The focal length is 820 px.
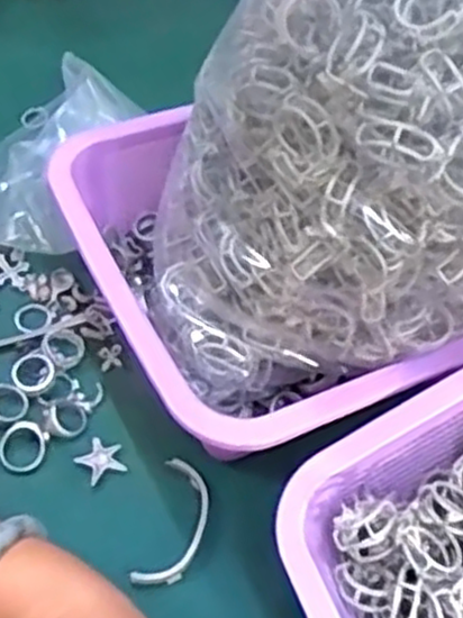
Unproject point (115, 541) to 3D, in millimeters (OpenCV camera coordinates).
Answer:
(-56, 110, 404)

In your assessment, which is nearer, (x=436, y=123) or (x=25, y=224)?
(x=436, y=123)

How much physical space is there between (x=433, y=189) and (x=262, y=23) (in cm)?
9.7

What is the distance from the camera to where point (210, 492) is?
429 millimetres

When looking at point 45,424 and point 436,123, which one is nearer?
point 436,123

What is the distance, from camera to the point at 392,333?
372mm

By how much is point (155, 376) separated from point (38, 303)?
13.9 cm

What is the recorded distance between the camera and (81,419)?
445 millimetres

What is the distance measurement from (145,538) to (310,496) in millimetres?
89

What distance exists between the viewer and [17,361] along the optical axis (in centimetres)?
46.0

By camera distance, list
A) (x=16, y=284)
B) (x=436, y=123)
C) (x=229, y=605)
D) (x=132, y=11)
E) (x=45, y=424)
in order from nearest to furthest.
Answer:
1. (x=436, y=123)
2. (x=229, y=605)
3. (x=45, y=424)
4. (x=16, y=284)
5. (x=132, y=11)

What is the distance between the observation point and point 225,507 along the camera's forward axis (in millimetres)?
425

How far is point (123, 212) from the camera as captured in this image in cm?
50.3

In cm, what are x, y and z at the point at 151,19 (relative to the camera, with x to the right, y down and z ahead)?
(-7.0, -25.2, 68.8)

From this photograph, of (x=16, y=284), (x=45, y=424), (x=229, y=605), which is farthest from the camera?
(x=16, y=284)

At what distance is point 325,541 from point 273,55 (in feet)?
0.694

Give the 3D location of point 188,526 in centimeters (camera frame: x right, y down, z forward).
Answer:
(-2.2, 10.6, 41.4)

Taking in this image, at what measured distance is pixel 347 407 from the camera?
38.0cm

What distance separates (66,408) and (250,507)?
11.0 cm

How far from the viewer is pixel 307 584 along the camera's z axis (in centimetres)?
36.0

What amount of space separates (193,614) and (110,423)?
0.108 m

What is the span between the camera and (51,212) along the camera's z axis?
0.496 metres
